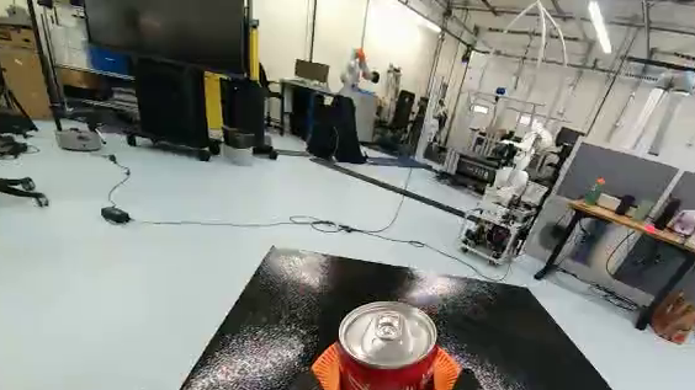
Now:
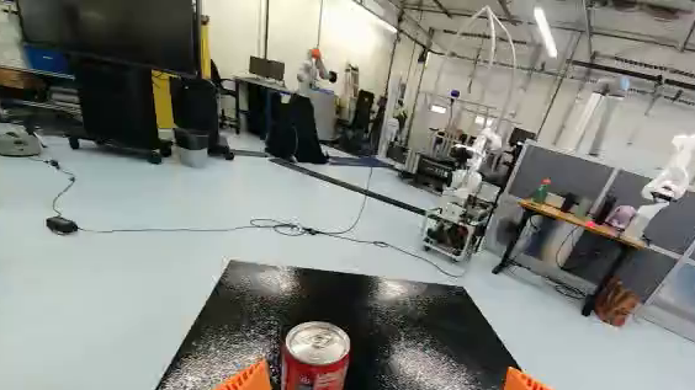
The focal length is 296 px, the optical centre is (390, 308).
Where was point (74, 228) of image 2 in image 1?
[126, 218]
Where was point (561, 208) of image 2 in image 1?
[616, 211]
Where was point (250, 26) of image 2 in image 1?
[298, 28]
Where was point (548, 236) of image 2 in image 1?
[599, 241]
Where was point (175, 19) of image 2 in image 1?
[227, 22]
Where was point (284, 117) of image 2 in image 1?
[325, 118]
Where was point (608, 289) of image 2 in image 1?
[667, 301]
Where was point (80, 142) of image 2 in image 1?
[137, 139]
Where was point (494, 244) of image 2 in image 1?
[537, 248]
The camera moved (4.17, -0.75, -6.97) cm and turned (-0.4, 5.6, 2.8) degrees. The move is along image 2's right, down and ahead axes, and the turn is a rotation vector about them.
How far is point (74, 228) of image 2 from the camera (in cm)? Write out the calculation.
In image 1: (126, 218)
Lens distortion: too large to triangulate
Estimated depth ≈ 182.6 cm
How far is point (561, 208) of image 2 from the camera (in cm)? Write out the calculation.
In image 1: (616, 211)
Lens distortion: small
Without the rotation = (616, 211) rotated by (0.4, -5.6, -2.8) degrees = (569, 205)
Shift in x = 569 − 561 = 8 px, too small to triangulate
Estimated depth ≈ 281.5 cm
